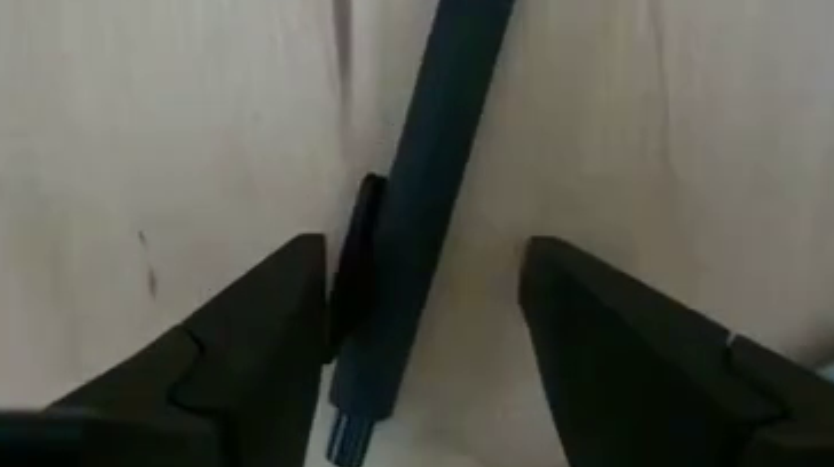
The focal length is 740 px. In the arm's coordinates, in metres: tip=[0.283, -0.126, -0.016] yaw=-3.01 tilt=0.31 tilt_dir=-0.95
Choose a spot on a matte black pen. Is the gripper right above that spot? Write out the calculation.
Matte black pen: at (445, 90)
Where the gripper would land: (414, 271)
Gap right in the image ≈ 0.005 m
Gap up in the image ≈ 0.027 m
Image right, in the arm's axes = (cos(yaw), sin(yaw)) = (cos(-3.01), sin(-3.01)) = (-0.991, -0.131)
Image up, in the arm's axes = (-sin(yaw), cos(yaw)) = (0.131, -0.991)
Move = gap right × image right + gap up × image up = 0.005 × (-0.991, -0.131) + 0.027 × (0.131, -0.991) = (-0.001, -0.027) m
Goal = tip + move = (0.283, -0.126) + (-0.001, -0.027) = (0.282, -0.153) m
Distance to move = √((-0.001)² + (-0.027)²) = 0.027 m
Lined up (within 0.02 m)? 0.027 ≥ 0.02, so no
